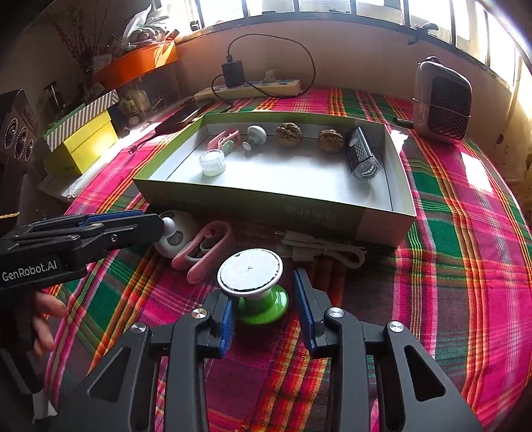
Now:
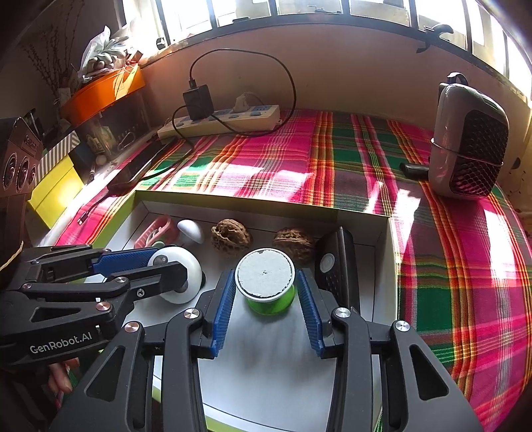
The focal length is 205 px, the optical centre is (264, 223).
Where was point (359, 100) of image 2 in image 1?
[362, 80]
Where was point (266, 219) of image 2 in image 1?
[310, 127]
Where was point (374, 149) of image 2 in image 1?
[374, 110]
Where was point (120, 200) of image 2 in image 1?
[173, 135]
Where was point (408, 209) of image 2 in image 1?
[399, 138]
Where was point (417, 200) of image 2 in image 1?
[406, 136]
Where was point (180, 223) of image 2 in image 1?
[249, 128]
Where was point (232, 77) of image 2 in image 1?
[260, 57]
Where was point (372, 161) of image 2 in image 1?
[373, 115]
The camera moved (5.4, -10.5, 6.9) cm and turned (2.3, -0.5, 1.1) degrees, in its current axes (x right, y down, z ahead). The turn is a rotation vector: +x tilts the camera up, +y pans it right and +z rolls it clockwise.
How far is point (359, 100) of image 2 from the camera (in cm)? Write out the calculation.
Match in image 1: (362, 80)
Lens distortion: too large to triangulate
Depth by eye ≈ 32.8 cm
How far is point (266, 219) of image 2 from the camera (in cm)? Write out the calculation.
Match in image 1: (310, 127)
Lens distortion: too large to triangulate
Depth by eye ≈ 15.9 cm
